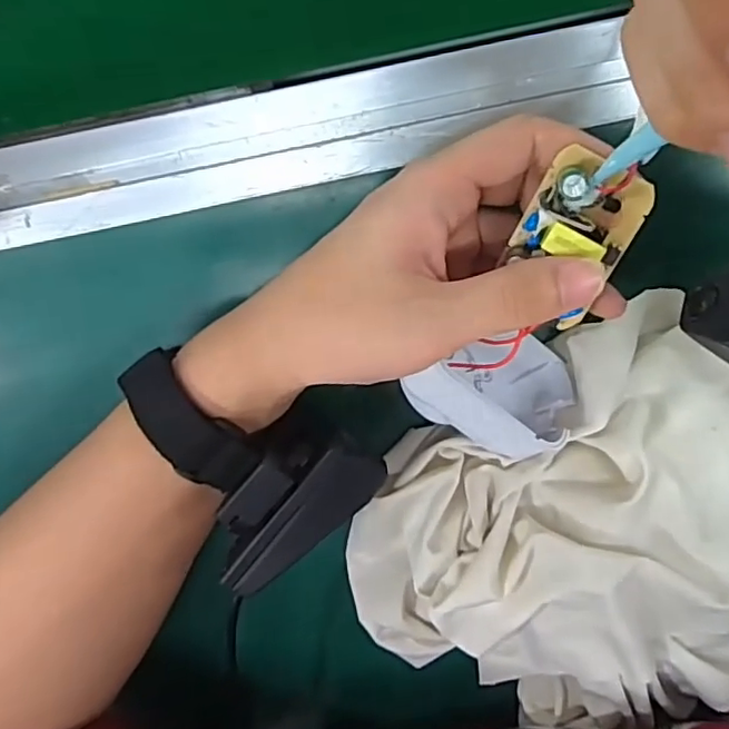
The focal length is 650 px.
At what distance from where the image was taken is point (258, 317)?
0.785 ft

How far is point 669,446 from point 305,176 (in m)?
0.18

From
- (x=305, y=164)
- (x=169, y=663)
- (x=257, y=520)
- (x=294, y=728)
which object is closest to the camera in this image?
(x=257, y=520)

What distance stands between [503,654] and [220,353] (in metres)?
0.20

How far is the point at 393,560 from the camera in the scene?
313 millimetres

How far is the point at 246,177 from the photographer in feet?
0.92

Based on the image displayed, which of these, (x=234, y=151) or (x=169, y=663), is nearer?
(x=234, y=151)

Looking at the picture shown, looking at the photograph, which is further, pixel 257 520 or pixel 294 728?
pixel 294 728

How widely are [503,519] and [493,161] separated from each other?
0.454ft

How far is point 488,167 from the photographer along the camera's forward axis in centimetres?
21.8

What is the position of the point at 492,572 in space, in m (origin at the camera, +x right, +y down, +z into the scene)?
(0.052, 0.081, 0.258)

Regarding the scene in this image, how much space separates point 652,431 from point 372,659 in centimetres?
18.9

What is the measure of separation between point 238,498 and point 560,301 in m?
0.13

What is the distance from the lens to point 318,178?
0.27 m

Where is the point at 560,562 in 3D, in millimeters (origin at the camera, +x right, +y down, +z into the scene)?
(76, 75, 247)

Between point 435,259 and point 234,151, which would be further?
point 234,151

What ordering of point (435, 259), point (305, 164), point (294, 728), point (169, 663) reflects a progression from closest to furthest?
point (435, 259) → point (305, 164) → point (169, 663) → point (294, 728)

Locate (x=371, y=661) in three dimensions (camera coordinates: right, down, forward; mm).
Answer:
(6, 150, 345)

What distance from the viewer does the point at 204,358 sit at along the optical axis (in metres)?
0.24

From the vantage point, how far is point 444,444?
28.0 centimetres

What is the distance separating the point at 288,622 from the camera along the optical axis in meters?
0.34

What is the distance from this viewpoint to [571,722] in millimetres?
300

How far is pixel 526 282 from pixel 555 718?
21.7 cm
